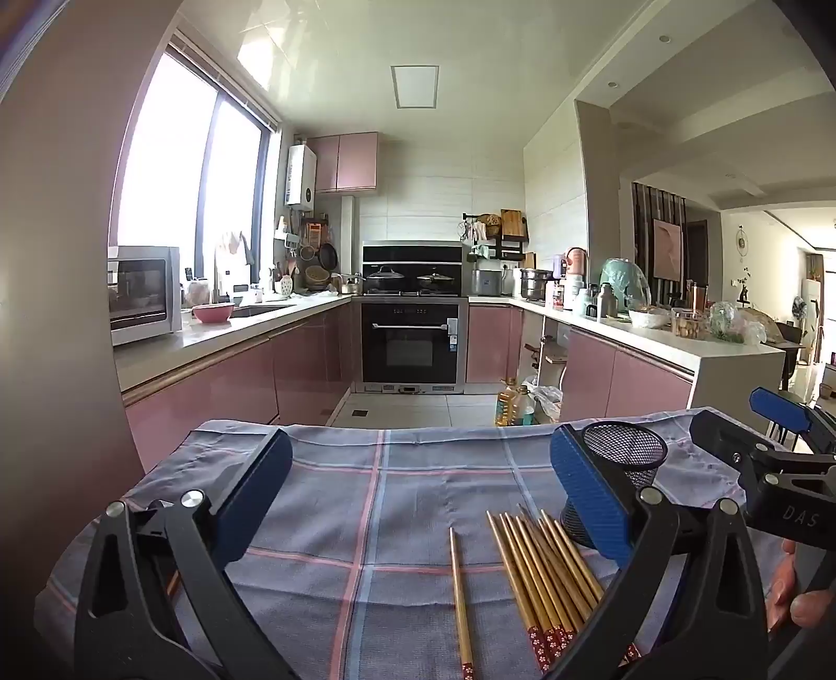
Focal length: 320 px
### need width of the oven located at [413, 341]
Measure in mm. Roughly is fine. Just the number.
833

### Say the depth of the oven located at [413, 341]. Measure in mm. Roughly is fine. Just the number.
2528

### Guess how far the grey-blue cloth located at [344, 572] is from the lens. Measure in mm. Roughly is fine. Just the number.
205

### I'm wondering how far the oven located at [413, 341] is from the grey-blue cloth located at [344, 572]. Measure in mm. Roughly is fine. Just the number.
2328

